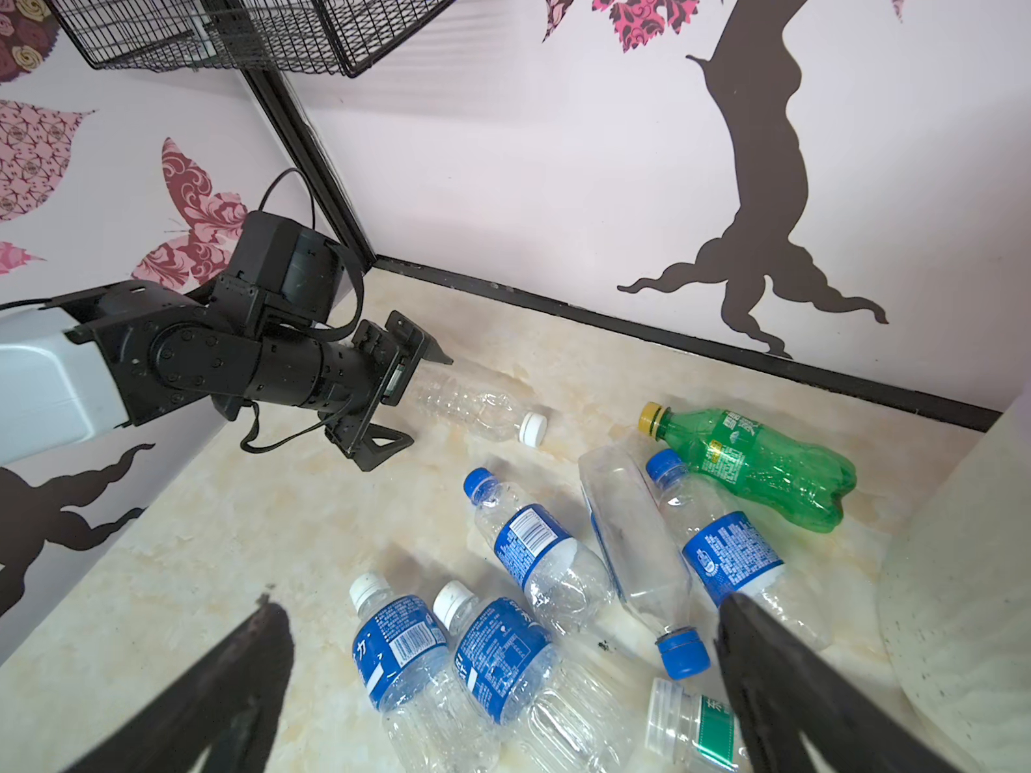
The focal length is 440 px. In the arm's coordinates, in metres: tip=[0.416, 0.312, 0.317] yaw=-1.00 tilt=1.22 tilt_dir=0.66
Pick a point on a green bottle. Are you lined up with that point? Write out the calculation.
Green bottle: at (769, 465)
Where the gripper would land if lowered vertically: (594, 742)
Gap right in the image ≈ 0.161 m
Gap up in the image ≈ 0.150 m
Image right, in the arm's axes = (cos(yaw), sin(yaw)) = (cos(-1.00), sin(-1.00)) = (0.540, -0.841)
Image up, in the arm's axes = (-sin(yaw), cos(yaw)) = (0.841, 0.540)
Move = gap right × image right + gap up × image up = 0.161 × (0.540, -0.841) + 0.150 × (0.841, 0.540) = (0.213, -0.054) m
New position = tip + move = (0.416, 0.312) + (0.213, -0.054) = (0.629, 0.258) m
Distance to move = √(0.213² + (-0.054)²) = 0.220 m
Lined up (within 0.02 m)? 0.220 ≥ 0.02, so no
